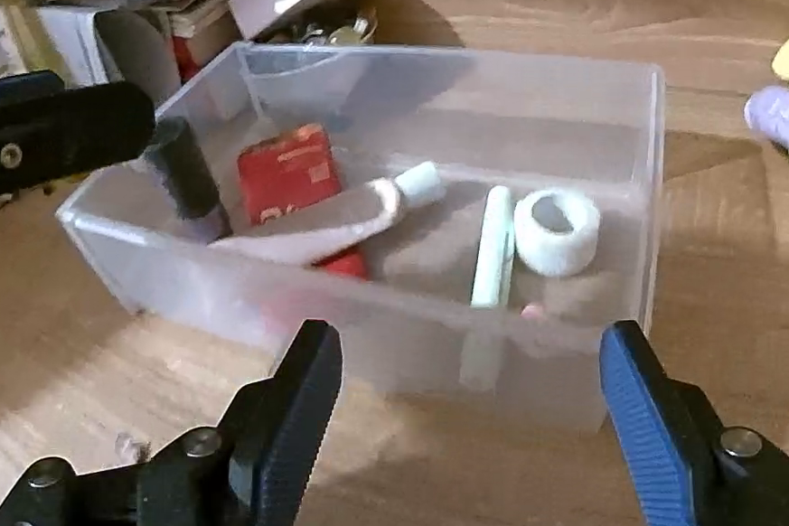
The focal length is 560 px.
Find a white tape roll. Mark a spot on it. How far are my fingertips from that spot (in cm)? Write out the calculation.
Where the fingertips would meet: at (470, 349), depth ≈ 12.9 cm
White tape roll: at (558, 221), depth ≈ 26.3 cm
Ahead = object depth − fingertip depth = 26.3 − 12.9 = 13.4 cm
Right of the fingertips ≈ 4.3 cm
Down from the fingertips ≈ -2.4 cm
Straight-line distance = √(ahead² + right² + down²) = √(13.4² + 4.3² + (-2.4)²) = 14.3 cm
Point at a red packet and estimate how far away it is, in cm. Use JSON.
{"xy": [287, 173], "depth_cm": 30.2}
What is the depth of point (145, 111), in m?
0.114
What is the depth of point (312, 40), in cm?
35.6
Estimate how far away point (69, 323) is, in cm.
26.4
